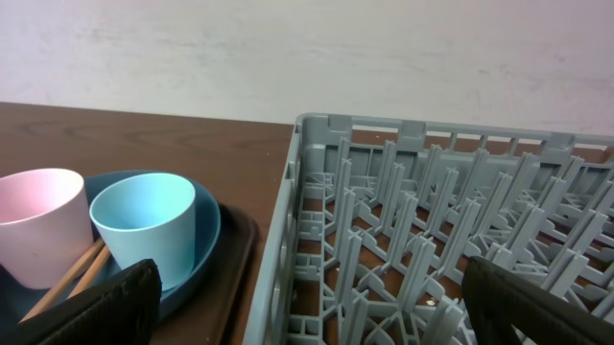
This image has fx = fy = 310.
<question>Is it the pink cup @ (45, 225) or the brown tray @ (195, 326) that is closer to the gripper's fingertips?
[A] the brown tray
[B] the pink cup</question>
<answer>[A] the brown tray</answer>
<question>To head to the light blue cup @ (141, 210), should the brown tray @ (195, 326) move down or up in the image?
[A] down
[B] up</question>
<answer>[B] up</answer>
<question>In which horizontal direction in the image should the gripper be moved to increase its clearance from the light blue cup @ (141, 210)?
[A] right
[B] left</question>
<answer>[A] right</answer>
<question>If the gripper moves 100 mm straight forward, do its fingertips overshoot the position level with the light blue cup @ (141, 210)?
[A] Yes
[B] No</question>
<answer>[B] No</answer>
